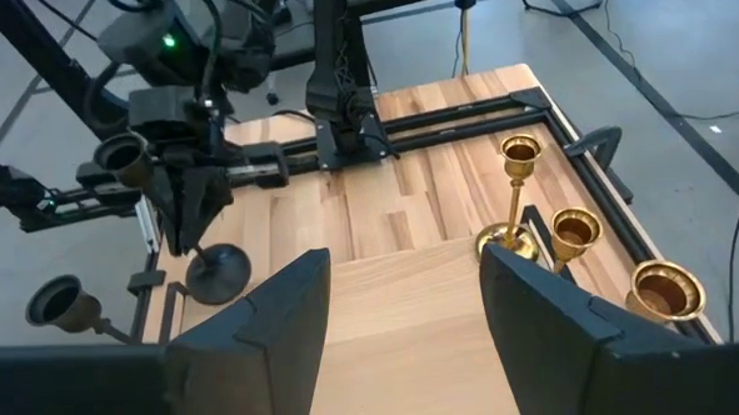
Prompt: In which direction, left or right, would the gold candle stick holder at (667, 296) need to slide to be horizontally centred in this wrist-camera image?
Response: Left

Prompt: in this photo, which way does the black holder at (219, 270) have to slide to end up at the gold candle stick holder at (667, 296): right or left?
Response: Right

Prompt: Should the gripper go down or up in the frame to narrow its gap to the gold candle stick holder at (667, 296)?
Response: Down

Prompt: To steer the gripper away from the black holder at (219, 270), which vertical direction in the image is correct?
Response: Up

